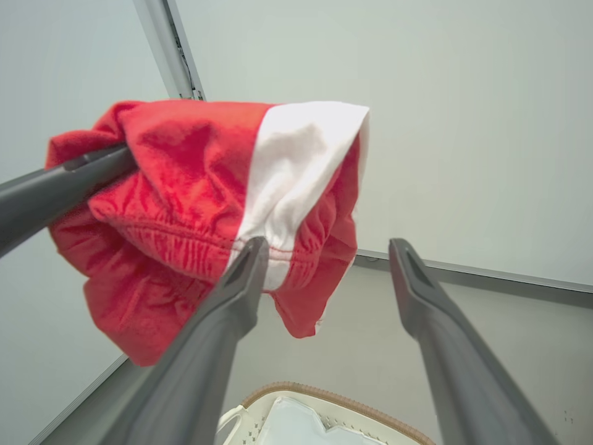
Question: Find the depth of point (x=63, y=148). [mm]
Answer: 128mm, roughly.

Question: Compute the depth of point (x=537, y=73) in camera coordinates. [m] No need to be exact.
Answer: Point (x=537, y=73) sits about 0.43m away.

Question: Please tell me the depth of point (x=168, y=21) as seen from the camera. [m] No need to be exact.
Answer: 0.65m or so.

